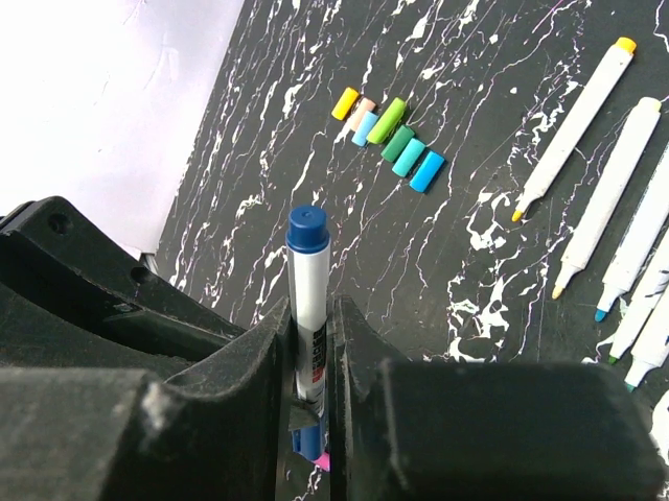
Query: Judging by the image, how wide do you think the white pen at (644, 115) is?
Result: 1.2cm.
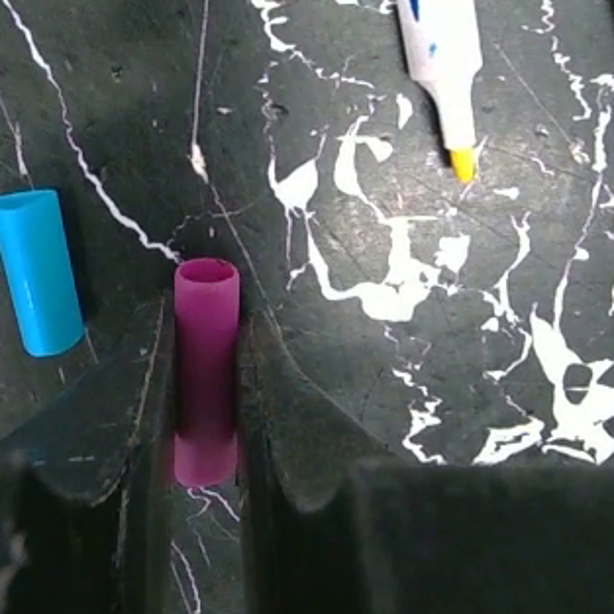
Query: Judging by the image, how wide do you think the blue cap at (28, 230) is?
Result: 1.1cm.
